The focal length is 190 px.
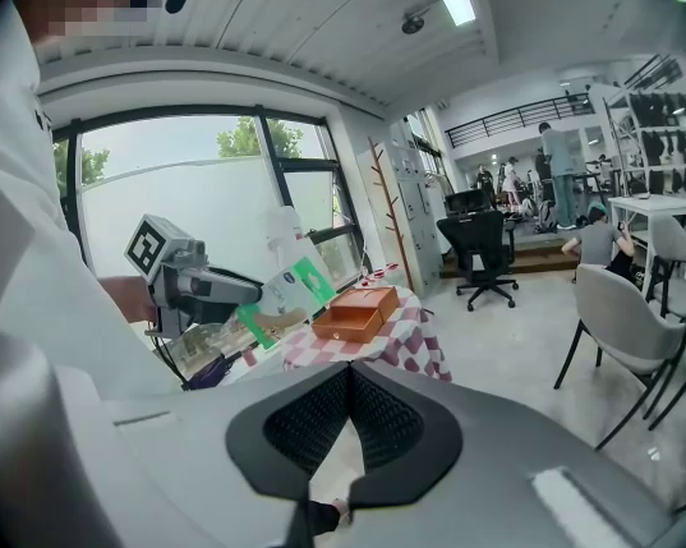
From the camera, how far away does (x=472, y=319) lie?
4.836 ft

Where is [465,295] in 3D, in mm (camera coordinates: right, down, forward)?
(1335, 247, 1870)

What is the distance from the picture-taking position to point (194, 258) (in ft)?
0.766

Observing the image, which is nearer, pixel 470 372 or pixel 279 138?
pixel 470 372

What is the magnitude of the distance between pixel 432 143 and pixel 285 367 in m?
6.772

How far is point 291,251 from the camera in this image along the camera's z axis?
2.537ft

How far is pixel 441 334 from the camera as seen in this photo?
1473mm

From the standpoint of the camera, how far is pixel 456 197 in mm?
1232

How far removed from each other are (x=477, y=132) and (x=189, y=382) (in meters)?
7.807

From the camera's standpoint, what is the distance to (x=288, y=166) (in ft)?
5.780

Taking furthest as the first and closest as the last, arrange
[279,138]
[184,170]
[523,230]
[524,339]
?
[523,230] > [279,138] > [184,170] > [524,339]

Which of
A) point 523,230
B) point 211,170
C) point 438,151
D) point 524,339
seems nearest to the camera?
point 524,339

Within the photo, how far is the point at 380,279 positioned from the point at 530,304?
144.3 centimetres

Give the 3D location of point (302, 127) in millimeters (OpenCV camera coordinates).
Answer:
(-514, -1767, 1960)

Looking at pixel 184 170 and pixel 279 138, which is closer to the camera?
pixel 184 170

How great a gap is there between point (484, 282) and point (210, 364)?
241.5cm

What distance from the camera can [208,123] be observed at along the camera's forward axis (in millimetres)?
1282

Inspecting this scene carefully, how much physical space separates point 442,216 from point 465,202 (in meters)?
1.748

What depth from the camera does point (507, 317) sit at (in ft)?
4.217

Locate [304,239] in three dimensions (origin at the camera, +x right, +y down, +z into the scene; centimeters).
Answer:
(-16.1, -14.4, 79.4)

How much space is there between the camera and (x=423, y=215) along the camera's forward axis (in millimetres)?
2229

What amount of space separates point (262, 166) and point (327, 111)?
120.1 centimetres

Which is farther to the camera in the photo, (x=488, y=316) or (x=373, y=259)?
(x=373, y=259)
